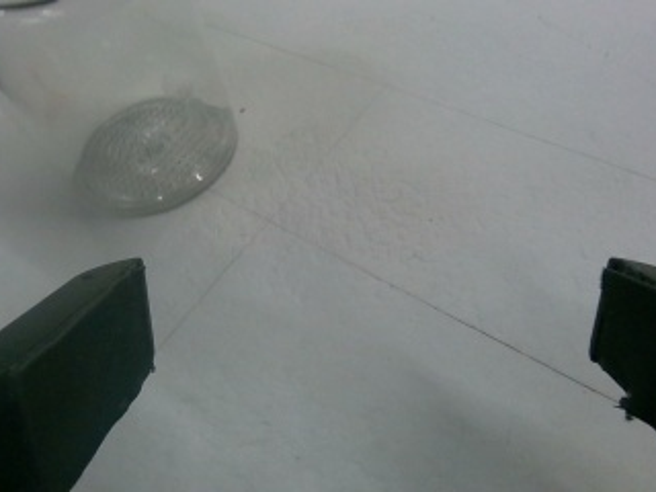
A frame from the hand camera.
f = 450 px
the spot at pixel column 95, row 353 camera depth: 0.070 m
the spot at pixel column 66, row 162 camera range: 0.199 m
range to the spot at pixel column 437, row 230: 0.168 m
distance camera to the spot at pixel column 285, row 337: 0.150 m
